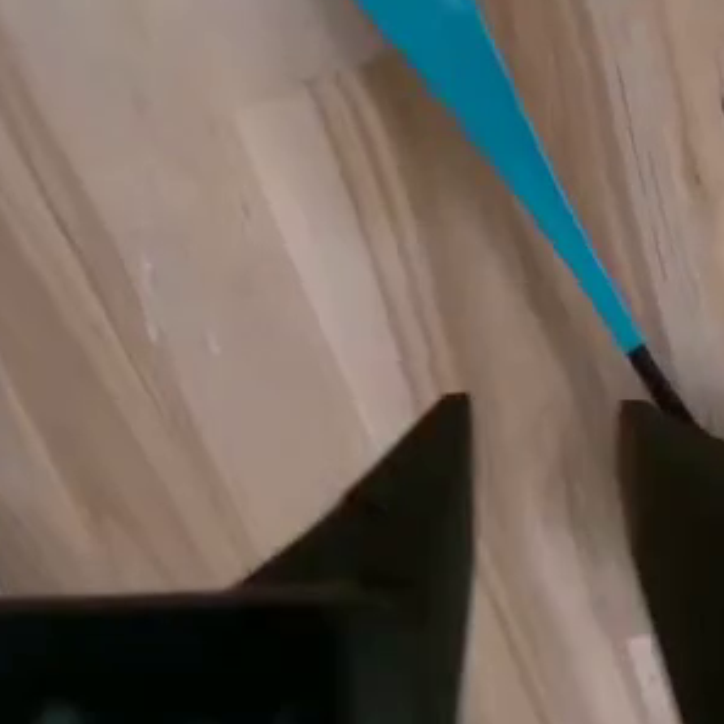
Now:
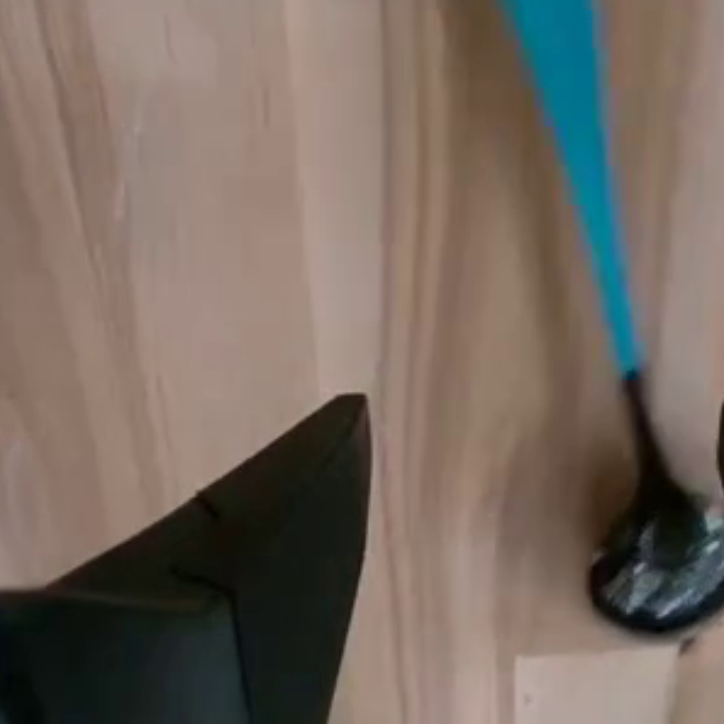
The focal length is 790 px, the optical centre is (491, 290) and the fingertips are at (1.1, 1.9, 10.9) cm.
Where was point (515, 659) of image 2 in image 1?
[626, 642]
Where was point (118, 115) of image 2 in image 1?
[130, 258]
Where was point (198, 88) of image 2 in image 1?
[188, 216]
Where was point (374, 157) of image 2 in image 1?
[350, 229]
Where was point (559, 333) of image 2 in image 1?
[561, 333]
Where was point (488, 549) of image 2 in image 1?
[567, 542]
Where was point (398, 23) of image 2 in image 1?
[332, 104]
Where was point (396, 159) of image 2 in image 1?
[370, 225]
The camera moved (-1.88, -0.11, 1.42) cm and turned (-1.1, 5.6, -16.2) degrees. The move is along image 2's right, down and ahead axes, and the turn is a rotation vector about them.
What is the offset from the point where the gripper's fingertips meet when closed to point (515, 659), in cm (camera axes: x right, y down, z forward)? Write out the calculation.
Match in image 1: (626, 642)
Lens distortion: small
With the camera's turn undone = (626, 642) rotated by (1.1, -5.6, 16.2) degrees = (448, 635)
Disparity in x = 448 − 515 = -67 px
Pixels from centre = 448 − 491 = -43 px
Depth = (focal length × move right − pixels from centre × move ahead) / disparity = (790 × (-1.88) − (-43) × 1.42) / (-67) = (-1485.2 − (-61.06)) / (-67) = -1424.14 / (-67) = 21.3 cm
Right of the camera = (x − centre x) × depth / focal length = (515 − 491) × 21.3 / 790 = 0.6 cm
Down from the camera = (y − centre y) × depth / focal length = (659 − 290) × 21.3 / 790 = 9.9 cm
From the fingertips = (right, down, depth) − fingertips = (0.6, 9.9, 21.3) − (1.1, 1.9, 10.9) = (-0.5, 8.0, 10.4) cm
Between the fingers? no
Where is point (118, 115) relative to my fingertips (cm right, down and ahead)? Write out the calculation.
Match in image 1: (130, 258)
Lens distortion: small
With the camera's turn undone = (130, 258) rotated by (1.1, -5.6, 16.2) degrees = (59, 125)
Disparity in x = 59 − 118 = -59 px
Pixels from centre = 59 − 491 = -432 px
Depth = (focal length × move right − pixels from centre × move ahead) / disparity = (790 × (-1.88) − (-432) × 1.42) / (-59) = (-1485.2 − (-613.44)) / (-59) = -871.76 / (-59) = 14.8 cm
Right of the camera = (x − centre x) × depth / focal length = (118 − 491) × 14.8 / 790 = -7.0 cm
Down from the camera = (y − centre y) × depth / focal length = (115 − 290) × 14.8 / 790 = -3.3 cm
From the fingertips = (right, down, depth) − fingertips = (-7.0, -3.3, 14.8) − (1.1, 1.9, 10.9) = (-8.1, -5.2, 3.9) cm
Between the fingers? no
